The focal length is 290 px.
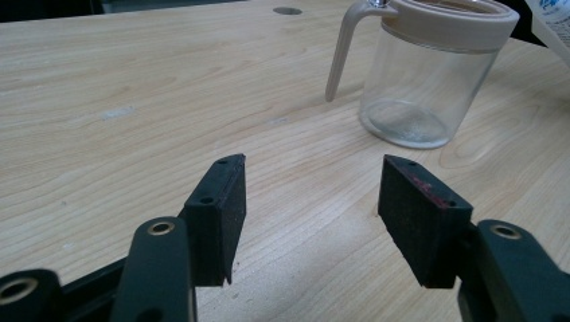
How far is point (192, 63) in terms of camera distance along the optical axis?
12.02 inches

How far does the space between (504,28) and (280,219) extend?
16.9 centimetres

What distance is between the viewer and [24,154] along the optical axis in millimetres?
186

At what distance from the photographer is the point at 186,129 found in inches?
8.62

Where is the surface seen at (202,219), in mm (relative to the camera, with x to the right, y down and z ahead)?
(-20, 14, 71)

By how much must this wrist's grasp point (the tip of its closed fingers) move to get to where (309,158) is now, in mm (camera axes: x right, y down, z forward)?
(7, -9, 90)

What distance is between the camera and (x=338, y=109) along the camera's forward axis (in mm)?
256

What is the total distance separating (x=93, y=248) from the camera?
140mm

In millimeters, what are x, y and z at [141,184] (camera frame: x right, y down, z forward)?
(-86, 14, 174)

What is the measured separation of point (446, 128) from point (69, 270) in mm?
242

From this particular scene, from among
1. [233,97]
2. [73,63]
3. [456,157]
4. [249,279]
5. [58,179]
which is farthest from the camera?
[73,63]

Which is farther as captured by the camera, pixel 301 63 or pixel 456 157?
pixel 301 63

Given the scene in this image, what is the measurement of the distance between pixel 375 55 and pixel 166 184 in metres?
0.169

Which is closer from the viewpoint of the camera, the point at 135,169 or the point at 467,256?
the point at 467,256

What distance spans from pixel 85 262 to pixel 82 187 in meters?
0.053

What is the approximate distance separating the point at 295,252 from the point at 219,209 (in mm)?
86

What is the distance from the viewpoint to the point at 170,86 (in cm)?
26.6

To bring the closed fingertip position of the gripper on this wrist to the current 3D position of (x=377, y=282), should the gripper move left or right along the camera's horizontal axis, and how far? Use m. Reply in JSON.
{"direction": "right", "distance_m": 0.034}

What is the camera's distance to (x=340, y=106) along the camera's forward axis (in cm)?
26.1

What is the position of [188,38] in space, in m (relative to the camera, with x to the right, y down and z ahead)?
(-0.120, -0.154, 0.362)

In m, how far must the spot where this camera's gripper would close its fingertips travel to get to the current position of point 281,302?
0.058

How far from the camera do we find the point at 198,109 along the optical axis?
0.240 m

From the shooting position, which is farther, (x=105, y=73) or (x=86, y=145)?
(x=105, y=73)

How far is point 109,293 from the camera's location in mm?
61

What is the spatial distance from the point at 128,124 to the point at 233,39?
203mm

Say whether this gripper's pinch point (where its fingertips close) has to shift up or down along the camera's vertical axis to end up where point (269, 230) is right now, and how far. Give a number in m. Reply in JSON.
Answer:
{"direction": "down", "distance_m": 0.029}

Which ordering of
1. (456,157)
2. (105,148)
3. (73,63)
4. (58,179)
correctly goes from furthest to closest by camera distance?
(73,63), (456,157), (105,148), (58,179)
